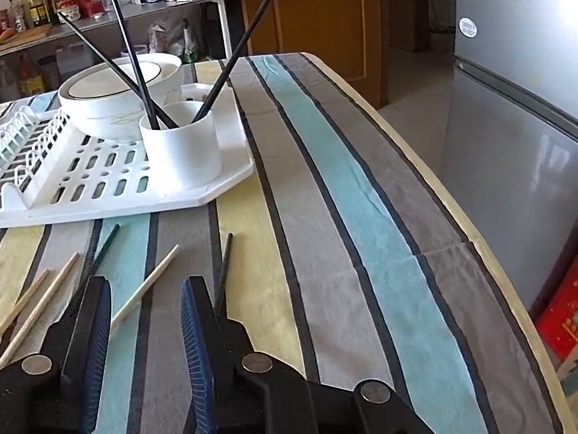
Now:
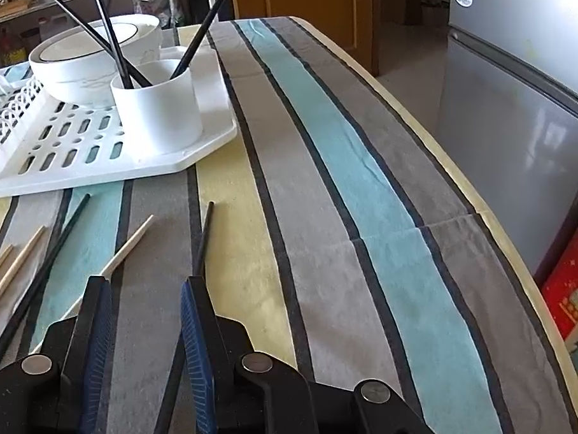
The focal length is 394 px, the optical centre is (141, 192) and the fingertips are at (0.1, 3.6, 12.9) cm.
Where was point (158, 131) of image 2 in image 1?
[182, 168]
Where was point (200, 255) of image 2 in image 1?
[221, 281]
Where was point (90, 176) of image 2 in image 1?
[118, 208]
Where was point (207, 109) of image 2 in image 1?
[226, 147]
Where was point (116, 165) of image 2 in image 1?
[142, 198]
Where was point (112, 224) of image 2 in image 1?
[141, 252]
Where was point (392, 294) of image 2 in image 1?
[390, 314]
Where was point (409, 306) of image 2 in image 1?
[405, 324]
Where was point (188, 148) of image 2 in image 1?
[209, 183]
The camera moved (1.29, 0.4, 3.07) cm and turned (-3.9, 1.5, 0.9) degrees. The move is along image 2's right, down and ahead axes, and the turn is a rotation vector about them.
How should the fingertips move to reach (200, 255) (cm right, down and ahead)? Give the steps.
In image 1: (221, 281)
Lens distortion: too large to triangulate
Depth by eye ≈ 23.5 cm
Right of the camera ≈ 3.6 cm
Down from the camera ≈ 3.9 cm
Offset = (right, down, depth) − fingertips = (3.6, 3.9, 23.5) − (0.1, 3.6, 12.9) = (3.5, 0.3, 10.6) cm
Between the fingers? no
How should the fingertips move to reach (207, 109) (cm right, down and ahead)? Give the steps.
In image 1: (226, 147)
Lens distortion: too large to triangulate
Depth by eye ≈ 35.1 cm
Right of the camera ≈ 6.0 cm
Down from the camera ≈ -7.5 cm
Offset = (right, down, depth) − fingertips = (6.0, -7.5, 35.1) − (0.1, 3.6, 12.9) = (5.9, -11.1, 22.2) cm
Between the fingers? no
